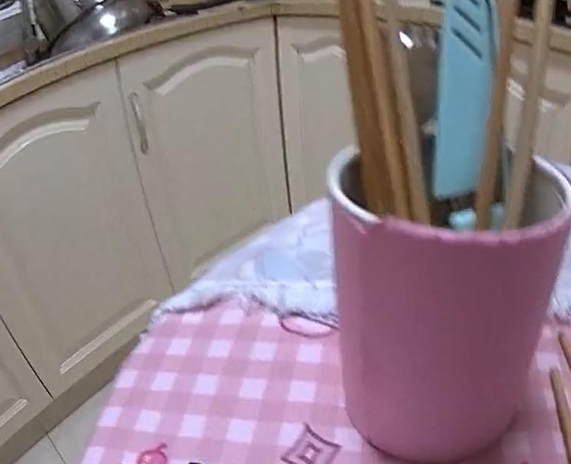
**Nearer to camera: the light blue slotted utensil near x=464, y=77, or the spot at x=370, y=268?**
The spot at x=370, y=268.

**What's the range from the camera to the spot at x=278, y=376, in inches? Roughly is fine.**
9in.

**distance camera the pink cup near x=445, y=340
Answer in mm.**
131mm.

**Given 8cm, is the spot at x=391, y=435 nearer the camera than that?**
Nope.

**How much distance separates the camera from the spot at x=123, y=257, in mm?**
1096mm.

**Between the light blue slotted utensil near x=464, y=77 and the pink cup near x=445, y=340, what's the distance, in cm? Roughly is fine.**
10cm.

